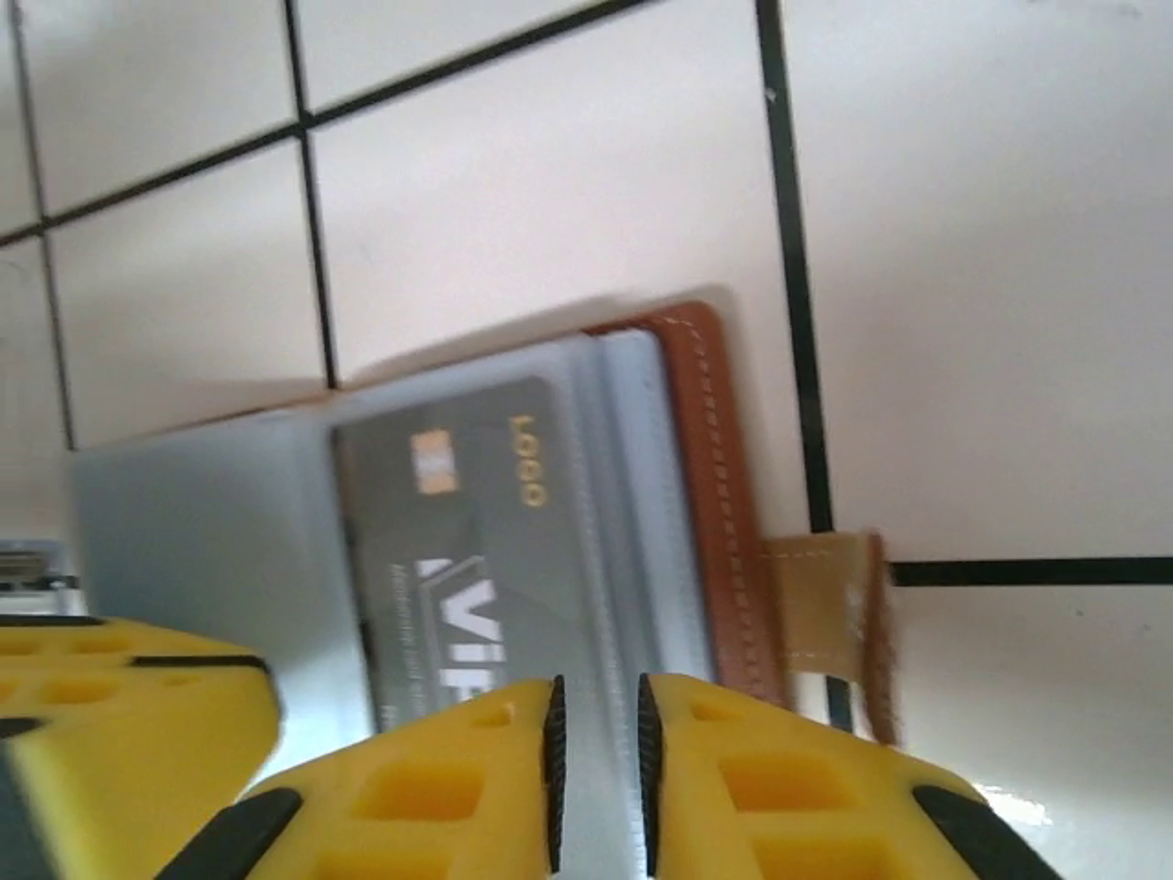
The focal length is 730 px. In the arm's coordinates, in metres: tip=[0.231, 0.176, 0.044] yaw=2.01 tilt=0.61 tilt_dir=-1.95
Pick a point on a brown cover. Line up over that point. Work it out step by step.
Brown cover: pixel (735, 572)
Spot straight below the gripper: (675, 652)
Gap right in the image ~ 0.010 m
Gap up in the image ~ 0.013 m
Image right, in the arm's axes = (cos(yaw), sin(yaw)) = (cos(2.01), sin(2.01)) = (-0.425, 0.905)
Image up, in the arm's axes = (-sin(yaw), cos(yaw)) = (-0.905, -0.425)
Move = gap right * image right + gap up * image up = 0.010 * (-0.425, 0.905) + 0.013 * (-0.905, -0.425) = (-0.016, 0.004) m
Goal = tip + move = (0.231, 0.176) + (-0.016, 0.004) = (0.215, 0.180) m
Distance to move = sqrt((-0.016)**2 + 0.004**2) = 0.016 m
Already lined up (within 0.02 m)? 0.016 < 0.02, so yes
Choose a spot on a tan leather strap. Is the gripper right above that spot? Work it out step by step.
Tan leather strap: pixel (833, 604)
Spot straight below the gripper: (675, 652)
Gap right in the image ~ 0.024 m
Gap up in the image ~ 0.009 m
Image right, in the arm's axes = (cos(yaw), sin(yaw)) = (cos(2.01), sin(2.01)) = (-0.425, 0.905)
Image up, in the arm's axes = (-sin(yaw), cos(yaw)) = (-0.905, -0.425)
Move = gap right * image right + gap up * image up = 0.024 * (-0.425, 0.905) + 0.009 * (-0.905, -0.425) = (-0.018, 0.018) m
Goal = tip + move = (0.231, 0.176) + (-0.018, 0.018) = (0.213, 0.194) m
Distance to move = sqrt((-0.018)**2 + 0.018**2) = 0.025 m
Lined up (within 0.02 m)? 0.025 >= 0.02, so no
